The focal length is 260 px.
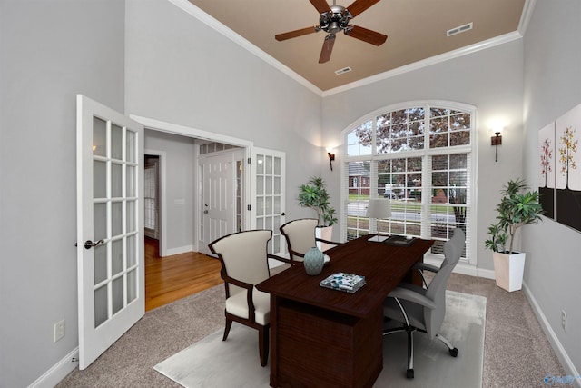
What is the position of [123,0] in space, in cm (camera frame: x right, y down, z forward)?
(-170, -197, 262)

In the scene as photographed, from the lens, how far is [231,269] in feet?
7.16

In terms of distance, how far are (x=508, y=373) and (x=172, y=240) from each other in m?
5.37

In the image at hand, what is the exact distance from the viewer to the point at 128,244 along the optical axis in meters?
2.57

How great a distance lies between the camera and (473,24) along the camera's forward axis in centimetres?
359

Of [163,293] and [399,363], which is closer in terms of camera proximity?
[399,363]

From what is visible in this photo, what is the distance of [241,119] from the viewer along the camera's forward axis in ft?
13.4

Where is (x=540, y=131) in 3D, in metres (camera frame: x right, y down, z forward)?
(2.76, -0.69, 2.84)

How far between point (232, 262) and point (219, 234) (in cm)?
301

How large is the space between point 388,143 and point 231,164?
10.2ft

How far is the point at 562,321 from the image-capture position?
210 centimetres

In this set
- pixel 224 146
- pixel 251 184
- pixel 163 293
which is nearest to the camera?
pixel 163 293

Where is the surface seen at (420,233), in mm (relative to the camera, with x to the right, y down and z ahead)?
(2386, 715, 4719)

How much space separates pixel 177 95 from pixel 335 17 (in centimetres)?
200

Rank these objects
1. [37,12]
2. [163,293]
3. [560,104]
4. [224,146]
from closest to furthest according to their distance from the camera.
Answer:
[37,12] → [560,104] → [163,293] → [224,146]

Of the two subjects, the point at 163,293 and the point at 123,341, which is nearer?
the point at 123,341

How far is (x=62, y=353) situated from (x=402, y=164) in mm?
5178

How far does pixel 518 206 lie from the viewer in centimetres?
312

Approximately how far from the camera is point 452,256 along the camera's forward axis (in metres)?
1.77

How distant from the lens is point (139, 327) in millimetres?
2545

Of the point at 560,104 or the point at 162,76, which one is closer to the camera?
the point at 560,104

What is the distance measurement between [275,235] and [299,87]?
3.06m

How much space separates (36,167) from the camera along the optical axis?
1.75m
